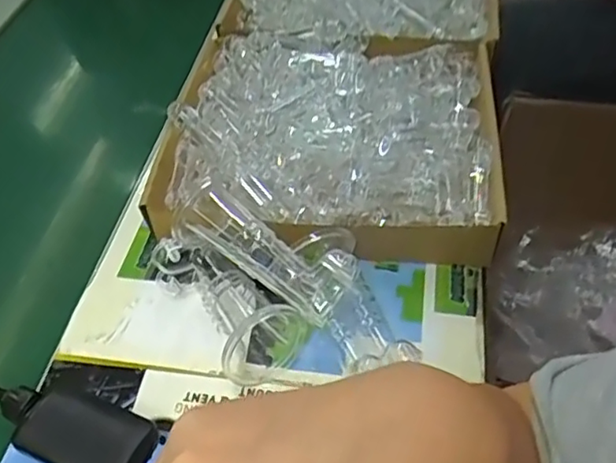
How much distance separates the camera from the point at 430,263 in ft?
1.737

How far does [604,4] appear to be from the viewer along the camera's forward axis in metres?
0.822

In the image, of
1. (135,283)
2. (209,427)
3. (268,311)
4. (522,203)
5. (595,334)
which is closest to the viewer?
(209,427)

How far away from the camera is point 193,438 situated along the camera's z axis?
171mm

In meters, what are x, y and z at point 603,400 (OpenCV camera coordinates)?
(0.143, 0.082, 0.296)

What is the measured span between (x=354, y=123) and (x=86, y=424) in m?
0.330

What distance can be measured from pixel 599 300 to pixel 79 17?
965 mm

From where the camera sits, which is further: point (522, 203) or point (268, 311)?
point (522, 203)

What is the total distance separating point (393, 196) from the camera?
0.496 m

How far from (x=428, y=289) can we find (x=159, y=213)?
23.9 centimetres

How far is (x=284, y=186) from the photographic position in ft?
1.772

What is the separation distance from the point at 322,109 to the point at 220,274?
18.1cm

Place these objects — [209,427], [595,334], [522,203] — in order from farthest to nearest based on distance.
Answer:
1. [522,203]
2. [595,334]
3. [209,427]

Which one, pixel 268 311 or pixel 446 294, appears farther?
pixel 446 294

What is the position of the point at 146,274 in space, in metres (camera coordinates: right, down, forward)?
(-0.144, 0.038, 0.541)

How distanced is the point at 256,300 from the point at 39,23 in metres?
0.752

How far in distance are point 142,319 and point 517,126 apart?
58.0cm

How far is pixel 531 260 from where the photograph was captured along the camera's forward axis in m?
0.878

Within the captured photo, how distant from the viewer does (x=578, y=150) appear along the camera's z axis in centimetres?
83.3

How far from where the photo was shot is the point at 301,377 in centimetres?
46.9

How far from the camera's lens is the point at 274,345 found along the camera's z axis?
48.3 centimetres

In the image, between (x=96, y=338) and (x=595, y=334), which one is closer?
(x=96, y=338)

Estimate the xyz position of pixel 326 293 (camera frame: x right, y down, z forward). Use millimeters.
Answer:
(14, 46, 458)
